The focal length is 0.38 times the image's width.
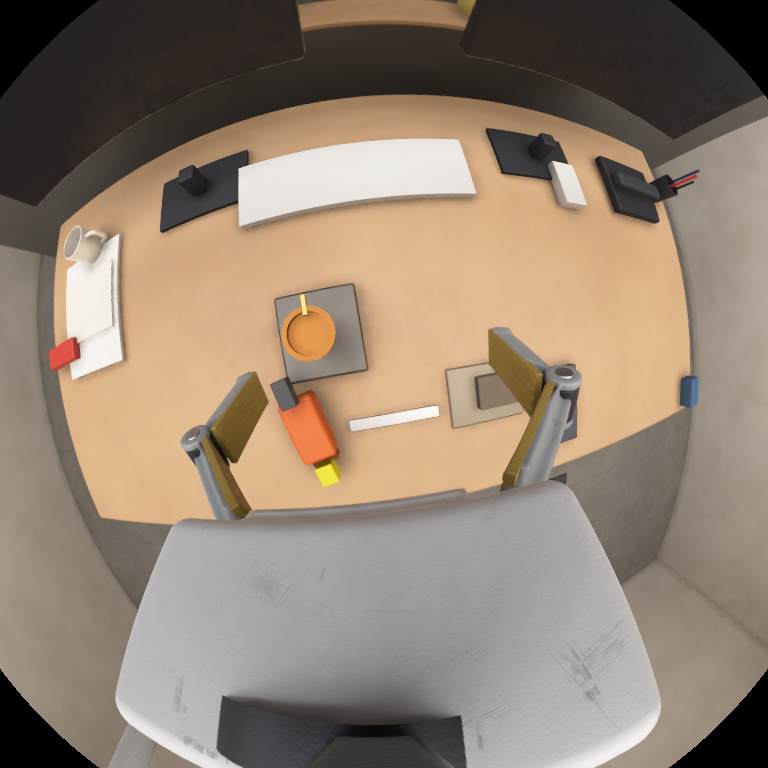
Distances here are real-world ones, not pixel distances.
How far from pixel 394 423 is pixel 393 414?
0.016m

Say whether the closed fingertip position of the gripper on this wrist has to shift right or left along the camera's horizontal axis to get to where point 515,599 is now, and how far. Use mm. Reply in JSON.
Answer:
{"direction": "right", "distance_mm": 27}

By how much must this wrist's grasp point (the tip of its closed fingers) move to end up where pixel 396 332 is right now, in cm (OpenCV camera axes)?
(2.9, -7.7, 31.1)

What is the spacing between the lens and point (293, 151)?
0.421m

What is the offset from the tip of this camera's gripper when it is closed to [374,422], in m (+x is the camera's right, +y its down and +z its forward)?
(-0.009, 0.077, 0.322)

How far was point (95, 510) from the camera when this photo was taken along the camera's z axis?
1210 millimetres

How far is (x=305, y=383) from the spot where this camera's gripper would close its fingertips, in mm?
336

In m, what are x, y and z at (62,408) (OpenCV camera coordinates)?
(-2.266, 0.173, 1.104)

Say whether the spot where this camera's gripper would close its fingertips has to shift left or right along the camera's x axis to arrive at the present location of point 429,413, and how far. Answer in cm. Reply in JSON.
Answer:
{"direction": "right", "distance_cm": 8.7}

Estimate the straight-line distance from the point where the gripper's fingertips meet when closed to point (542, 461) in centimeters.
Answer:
11.4

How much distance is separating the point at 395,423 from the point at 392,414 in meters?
0.017

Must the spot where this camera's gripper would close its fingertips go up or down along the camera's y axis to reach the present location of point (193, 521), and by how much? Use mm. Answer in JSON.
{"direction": "down", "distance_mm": 44}

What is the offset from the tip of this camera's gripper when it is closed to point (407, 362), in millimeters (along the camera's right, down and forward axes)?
(48, -26, 319)

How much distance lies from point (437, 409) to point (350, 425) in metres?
0.154

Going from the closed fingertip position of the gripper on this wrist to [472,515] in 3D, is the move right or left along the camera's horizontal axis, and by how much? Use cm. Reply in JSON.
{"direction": "right", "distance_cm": 2.4}

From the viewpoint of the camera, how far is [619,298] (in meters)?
0.507

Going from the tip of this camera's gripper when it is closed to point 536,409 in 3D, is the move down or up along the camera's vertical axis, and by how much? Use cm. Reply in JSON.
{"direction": "down", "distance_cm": 2.0}

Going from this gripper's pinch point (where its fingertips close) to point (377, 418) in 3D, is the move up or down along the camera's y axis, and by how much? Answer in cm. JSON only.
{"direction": "down", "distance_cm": 7.0}

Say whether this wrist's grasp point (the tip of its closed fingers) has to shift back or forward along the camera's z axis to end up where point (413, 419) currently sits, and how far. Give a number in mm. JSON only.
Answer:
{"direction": "forward", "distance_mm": 326}

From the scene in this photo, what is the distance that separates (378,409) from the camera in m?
0.497
